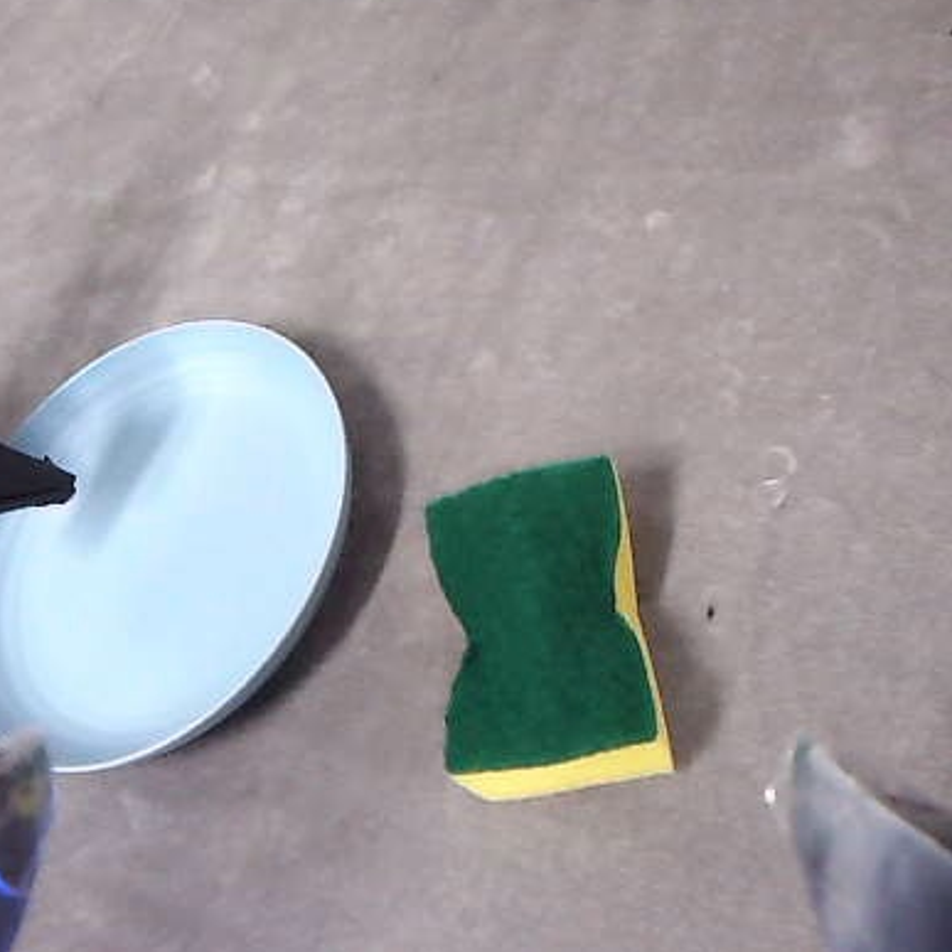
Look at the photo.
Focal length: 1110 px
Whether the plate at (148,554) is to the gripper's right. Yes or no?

No

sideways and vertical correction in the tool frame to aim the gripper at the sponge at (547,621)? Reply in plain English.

The in-plane displacement from the gripper axis to the sponge at (547,621) amounts to 39 millimetres right and 73 millimetres down.

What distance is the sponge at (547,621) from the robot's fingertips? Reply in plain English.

Distance from the claw tips to the sponge at (547,621) is estimated at 216 millimetres.

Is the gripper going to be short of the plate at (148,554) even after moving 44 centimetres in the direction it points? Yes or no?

No

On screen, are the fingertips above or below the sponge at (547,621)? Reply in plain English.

In the picture, the fingertips are below the sponge at (547,621).

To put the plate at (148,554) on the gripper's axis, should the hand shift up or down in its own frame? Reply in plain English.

In gripper coordinates, the vertical direction toward the plate at (148,554) is down.

